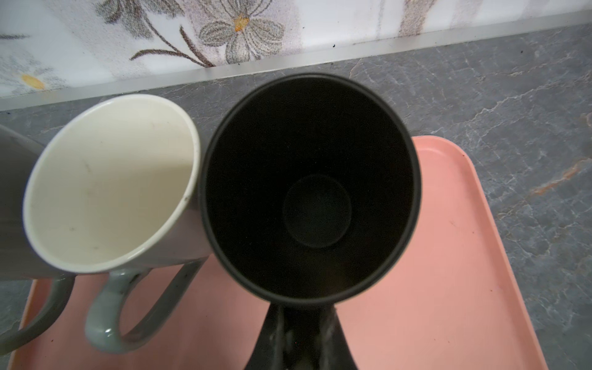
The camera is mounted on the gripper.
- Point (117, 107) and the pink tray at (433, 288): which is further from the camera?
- Looks like the pink tray at (433, 288).
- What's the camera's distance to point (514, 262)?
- The depth is 16.9 cm.
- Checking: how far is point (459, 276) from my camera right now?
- About 16.5 cm.
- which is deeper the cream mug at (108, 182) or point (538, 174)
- Point (538, 174) sits farther back.
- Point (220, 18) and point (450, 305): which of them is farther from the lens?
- Point (220, 18) is further.
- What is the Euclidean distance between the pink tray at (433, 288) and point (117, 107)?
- approx 23.8 cm
